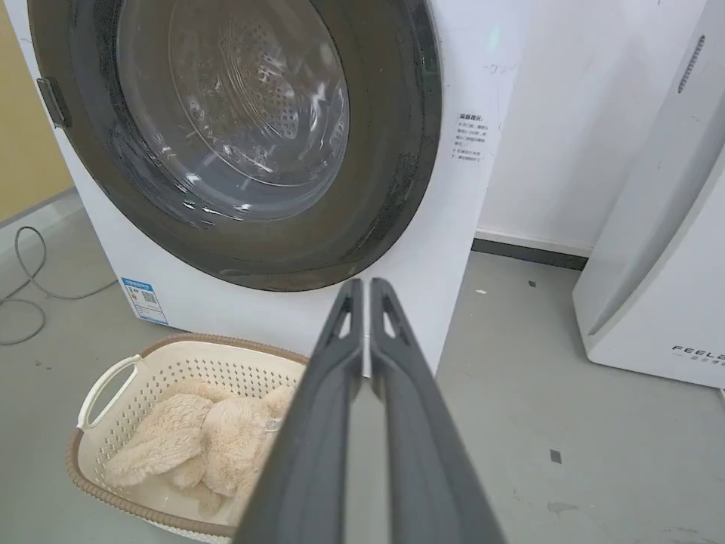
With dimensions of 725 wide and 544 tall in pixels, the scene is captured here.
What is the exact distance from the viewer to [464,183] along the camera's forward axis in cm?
40.3

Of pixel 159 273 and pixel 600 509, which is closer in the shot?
pixel 600 509

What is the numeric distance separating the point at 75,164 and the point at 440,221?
542mm

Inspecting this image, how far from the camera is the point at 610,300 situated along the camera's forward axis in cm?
68.0

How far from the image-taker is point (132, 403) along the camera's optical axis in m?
0.520

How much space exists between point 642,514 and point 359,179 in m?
0.631

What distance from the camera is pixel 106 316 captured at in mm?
799

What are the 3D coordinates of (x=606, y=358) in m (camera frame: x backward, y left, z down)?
(-0.720, -0.477, 0.170)

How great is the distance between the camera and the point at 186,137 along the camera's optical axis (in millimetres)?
508

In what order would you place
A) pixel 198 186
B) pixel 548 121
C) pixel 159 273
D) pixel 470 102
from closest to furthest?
pixel 470 102 → pixel 198 186 → pixel 159 273 → pixel 548 121

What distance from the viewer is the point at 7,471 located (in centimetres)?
53.9

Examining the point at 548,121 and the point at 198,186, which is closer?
the point at 198,186

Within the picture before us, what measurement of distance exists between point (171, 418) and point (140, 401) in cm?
7.7

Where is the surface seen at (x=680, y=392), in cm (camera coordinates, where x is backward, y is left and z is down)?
(-69.0, -60.7, 23.0)

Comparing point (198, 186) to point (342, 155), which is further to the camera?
point (198, 186)

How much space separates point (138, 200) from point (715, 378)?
3.367 feet

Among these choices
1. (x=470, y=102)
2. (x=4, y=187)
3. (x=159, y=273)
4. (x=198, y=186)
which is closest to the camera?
(x=470, y=102)

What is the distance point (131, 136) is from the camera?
484 millimetres

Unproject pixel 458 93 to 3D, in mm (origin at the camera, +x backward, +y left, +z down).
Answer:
(-352, -92, -171)

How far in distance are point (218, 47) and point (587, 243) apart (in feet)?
2.993

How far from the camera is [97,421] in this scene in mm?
467

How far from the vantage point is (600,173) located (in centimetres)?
82.5

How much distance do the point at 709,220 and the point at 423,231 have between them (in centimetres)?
40.6
